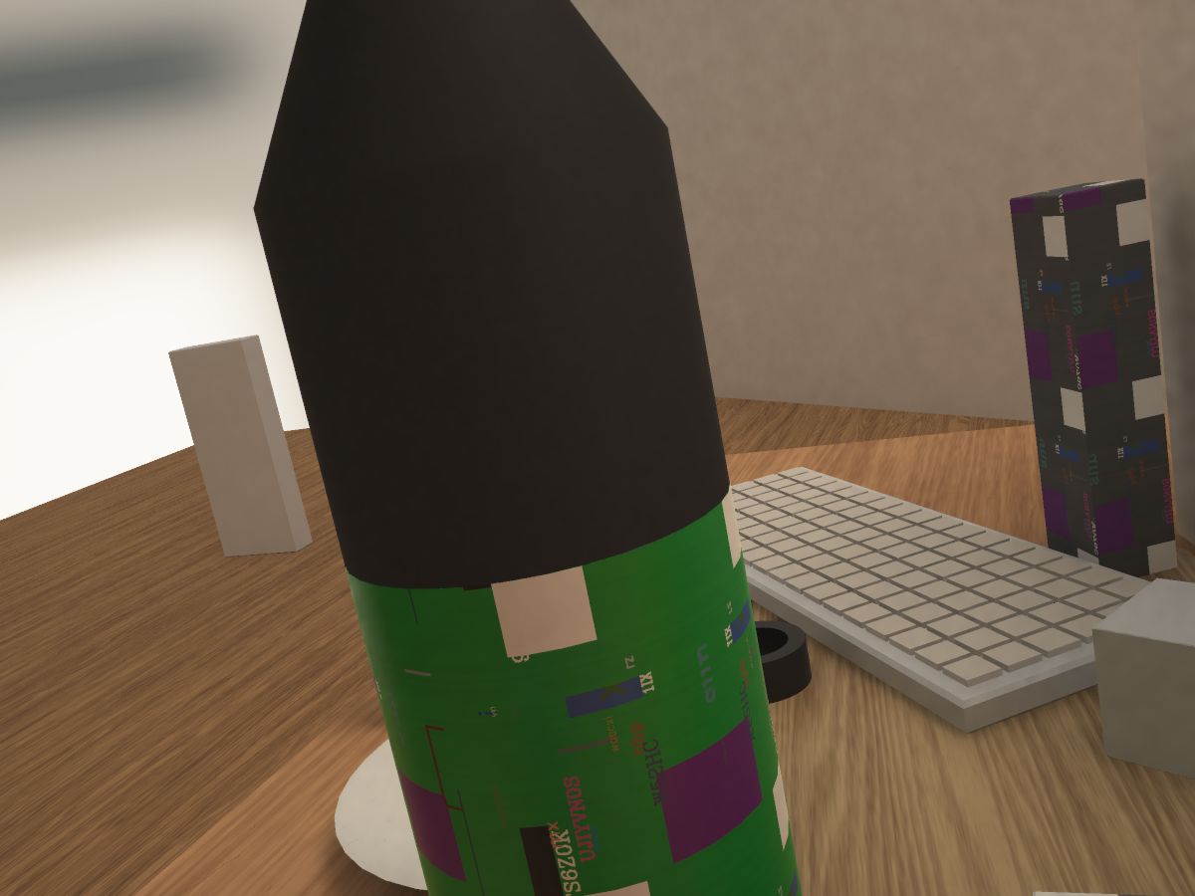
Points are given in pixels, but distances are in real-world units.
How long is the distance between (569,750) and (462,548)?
45 millimetres

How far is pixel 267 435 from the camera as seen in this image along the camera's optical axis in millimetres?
3409

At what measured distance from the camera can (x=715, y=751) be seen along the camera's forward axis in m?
0.226

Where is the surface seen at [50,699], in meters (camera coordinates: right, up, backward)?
(-1.295, -0.595, -2.598)

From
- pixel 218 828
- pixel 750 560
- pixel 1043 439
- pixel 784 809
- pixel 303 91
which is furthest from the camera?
pixel 750 560

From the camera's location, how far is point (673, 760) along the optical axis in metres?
0.220

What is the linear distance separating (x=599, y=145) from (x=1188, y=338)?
0.421 metres

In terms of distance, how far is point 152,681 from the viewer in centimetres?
258.0

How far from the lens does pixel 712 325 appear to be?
4537 mm

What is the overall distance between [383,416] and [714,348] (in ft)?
14.488

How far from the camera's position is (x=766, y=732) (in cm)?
24.5

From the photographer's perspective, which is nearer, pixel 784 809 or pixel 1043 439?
pixel 784 809

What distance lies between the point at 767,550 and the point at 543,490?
1.401 ft

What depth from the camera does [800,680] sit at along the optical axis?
47.8cm

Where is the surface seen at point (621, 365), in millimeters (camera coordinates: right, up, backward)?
(5, 15, -206)

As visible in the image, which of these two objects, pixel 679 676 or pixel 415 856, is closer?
pixel 679 676

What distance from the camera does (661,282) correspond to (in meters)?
0.213
